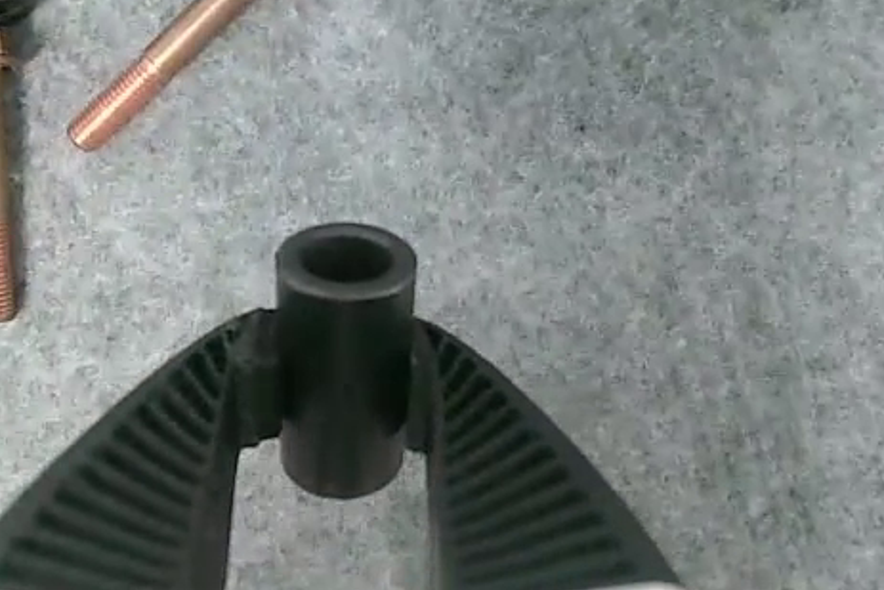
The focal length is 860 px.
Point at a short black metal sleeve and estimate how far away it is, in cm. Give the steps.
Position in the image: (363, 419)
Edges: (338, 497), (346, 224)
Size in pixels = √((346 - 338)² + (497 - 224)²) = 273 px
Physical size ≈ 4.1 cm
Depth = focal length · physical size / size in pixels = 860 · 4.1 / 273 = 12.9 cm
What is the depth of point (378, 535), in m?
0.221
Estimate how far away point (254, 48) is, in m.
0.222
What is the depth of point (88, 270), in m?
0.226
